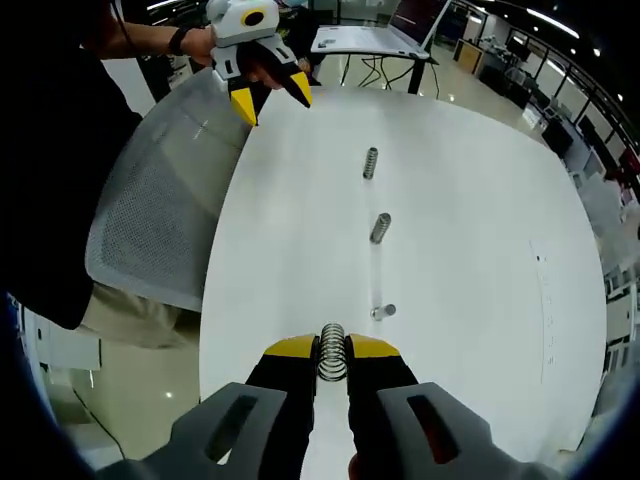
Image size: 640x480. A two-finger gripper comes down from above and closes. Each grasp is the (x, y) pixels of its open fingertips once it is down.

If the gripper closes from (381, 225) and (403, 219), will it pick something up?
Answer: No

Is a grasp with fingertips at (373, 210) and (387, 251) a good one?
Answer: Yes

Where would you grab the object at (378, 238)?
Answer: [[365, 231], [392, 228]]

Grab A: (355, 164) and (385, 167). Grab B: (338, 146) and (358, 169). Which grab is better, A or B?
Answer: A

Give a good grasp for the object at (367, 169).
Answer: [[356, 162], [384, 168]]

